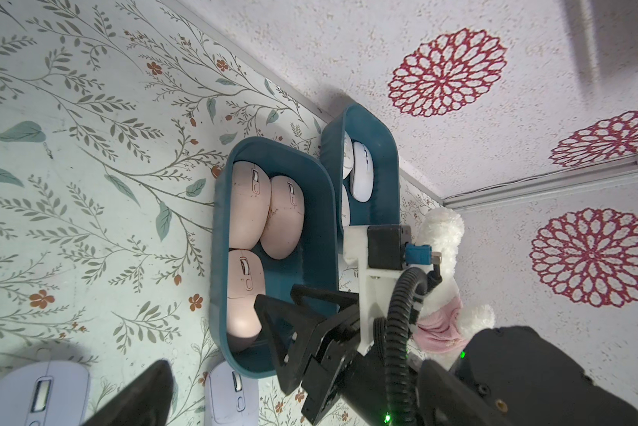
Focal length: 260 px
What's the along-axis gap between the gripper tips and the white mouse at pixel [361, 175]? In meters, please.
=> 0.418 m
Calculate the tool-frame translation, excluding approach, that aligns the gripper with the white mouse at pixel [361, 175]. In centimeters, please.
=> Right 11.9 cm; down 5.2 cm
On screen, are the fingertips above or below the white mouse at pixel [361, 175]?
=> Below
